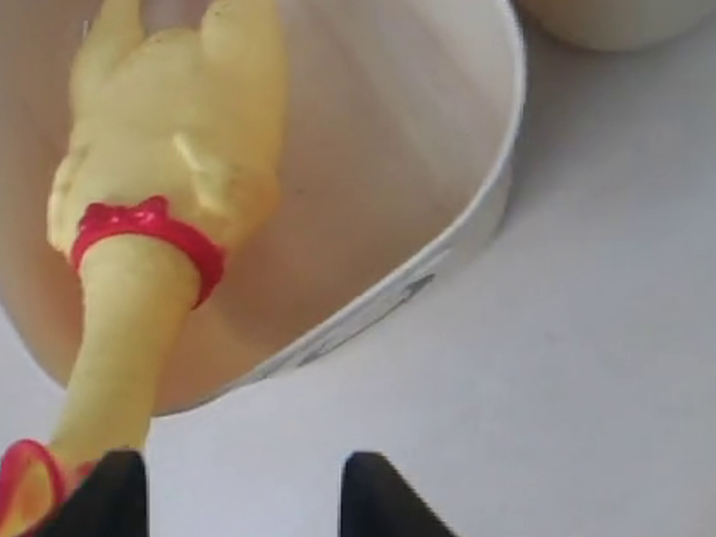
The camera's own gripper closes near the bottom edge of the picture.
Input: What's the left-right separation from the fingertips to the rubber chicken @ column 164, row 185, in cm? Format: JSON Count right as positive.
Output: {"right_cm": -2.5}
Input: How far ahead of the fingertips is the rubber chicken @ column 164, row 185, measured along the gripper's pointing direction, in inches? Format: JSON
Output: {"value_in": 6.6}
